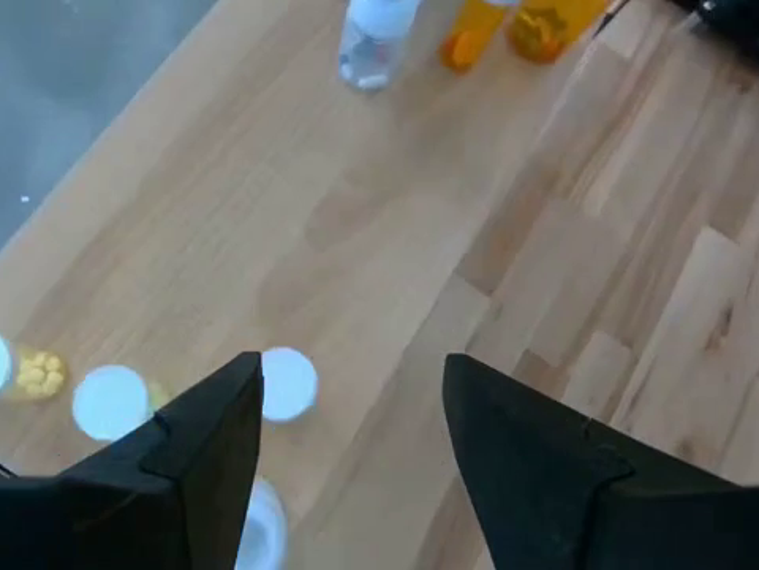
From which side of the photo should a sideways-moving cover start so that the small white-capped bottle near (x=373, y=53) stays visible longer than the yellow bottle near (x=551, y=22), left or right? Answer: right
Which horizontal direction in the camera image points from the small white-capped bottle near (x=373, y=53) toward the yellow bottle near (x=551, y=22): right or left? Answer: right
